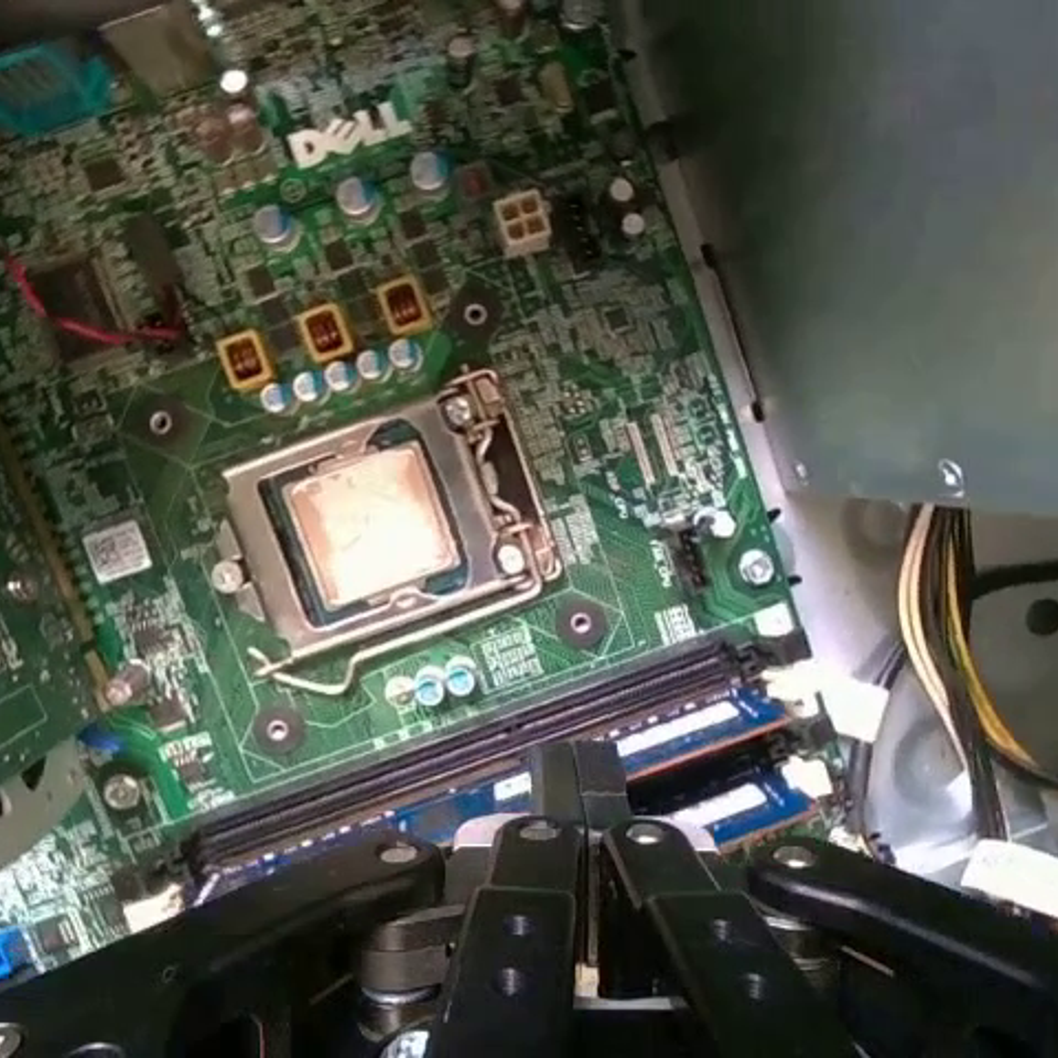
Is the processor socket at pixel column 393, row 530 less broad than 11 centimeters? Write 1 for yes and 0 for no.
1
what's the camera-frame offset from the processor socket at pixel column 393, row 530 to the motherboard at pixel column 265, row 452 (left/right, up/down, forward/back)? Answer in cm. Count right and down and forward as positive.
-2.9, -1.7, +0.0
